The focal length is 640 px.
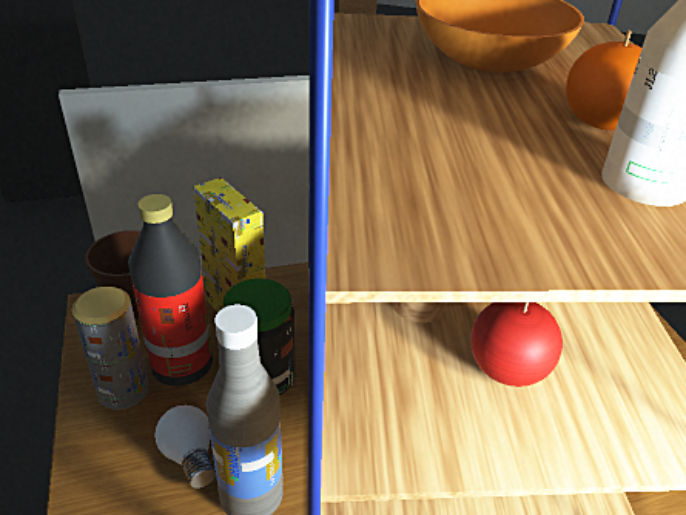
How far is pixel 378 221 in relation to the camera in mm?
358

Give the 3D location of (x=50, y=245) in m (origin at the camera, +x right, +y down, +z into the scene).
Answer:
(-0.859, -0.034, 1.924)

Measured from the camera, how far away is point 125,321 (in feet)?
2.072

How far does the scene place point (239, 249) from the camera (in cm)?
69.8

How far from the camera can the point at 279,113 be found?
1135 mm

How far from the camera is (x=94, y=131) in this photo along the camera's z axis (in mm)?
1073

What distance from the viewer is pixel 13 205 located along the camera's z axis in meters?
2.076

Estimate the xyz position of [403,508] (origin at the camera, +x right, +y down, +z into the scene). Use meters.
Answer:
(0.057, 0.236, 0.608)

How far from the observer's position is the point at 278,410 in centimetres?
53.7

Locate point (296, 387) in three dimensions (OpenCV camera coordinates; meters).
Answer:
(-0.052, 0.146, 0.726)

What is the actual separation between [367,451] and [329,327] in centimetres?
12.4

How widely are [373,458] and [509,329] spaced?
0.133 metres

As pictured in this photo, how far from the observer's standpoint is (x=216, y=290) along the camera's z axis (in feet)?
2.592

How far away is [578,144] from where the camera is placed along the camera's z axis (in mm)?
440
